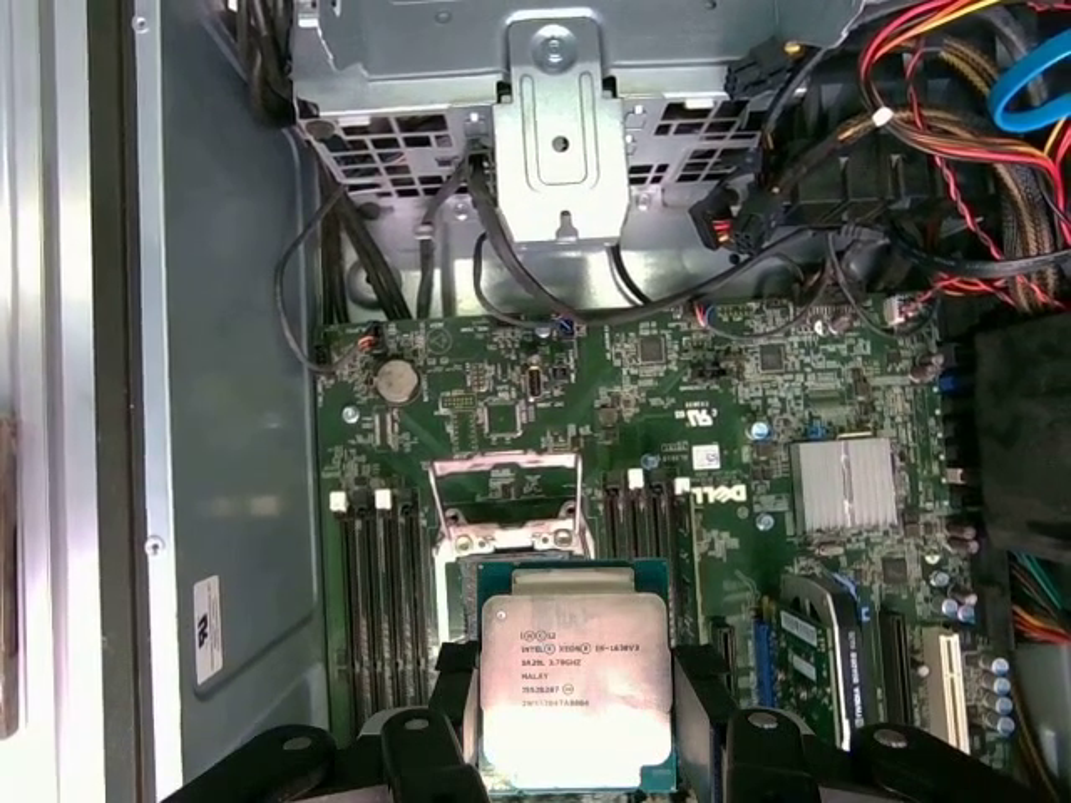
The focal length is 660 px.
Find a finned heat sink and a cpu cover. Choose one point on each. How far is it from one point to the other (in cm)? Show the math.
Finned heat sink: at (840, 480), depth ≈ 31.0 cm
Cpu cover: at (502, 484), depth ≈ 31.6 cm
Offset in the image plane ≈ 15.9 cm
Depth offset = 31.6 − 31.0 = 0.6 cm
Total distance = √(offset in the image plane² + depth offset²) = √(15.9² + 0.6²) = 15.9 cm
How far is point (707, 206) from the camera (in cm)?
28.3
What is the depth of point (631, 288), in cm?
32.6
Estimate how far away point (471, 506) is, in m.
0.315
